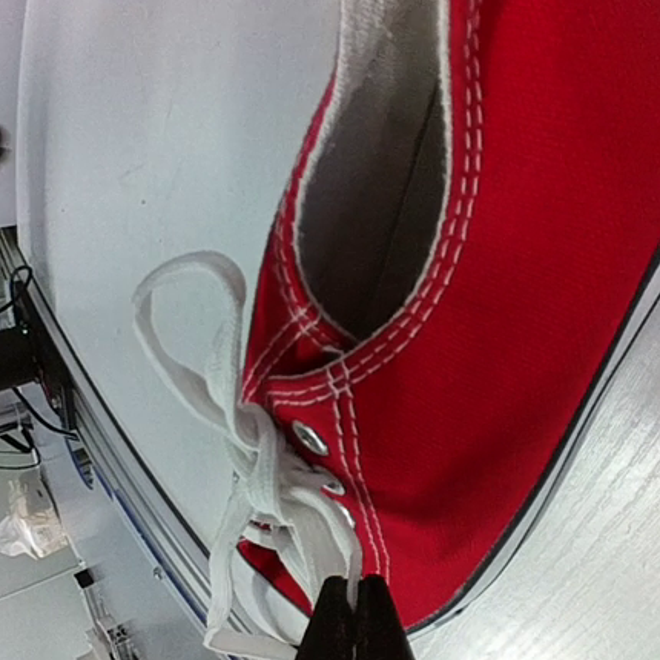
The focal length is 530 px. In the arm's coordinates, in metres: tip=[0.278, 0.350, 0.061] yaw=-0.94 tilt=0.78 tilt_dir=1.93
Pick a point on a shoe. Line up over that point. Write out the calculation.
Shoe: at (513, 163)
Spot straight below the gripper: (436, 539)
Offset right in the picture: about 0.015 m
Offset up in the picture: about 0.077 m
Picture right, in the arm's axes = (cos(yaw), sin(yaw)) = (cos(-0.94), sin(-0.94)) = (0.590, -0.808)
Picture up, in the arm's axes = (-sin(yaw), cos(yaw)) = (0.808, 0.590)
Move = offset right * picture right + offset up * picture up = 0.015 * (0.590, -0.808) + 0.077 * (0.808, 0.590) = (0.071, 0.033) m
New position = tip + move = (0.278, 0.350) + (0.071, 0.033) = (0.349, 0.383) m
Distance to move = sqrt(0.071^2 + 0.033^2) = 0.078 m
Already lined up (within 0.02 m)? 0.078 >= 0.02, so no
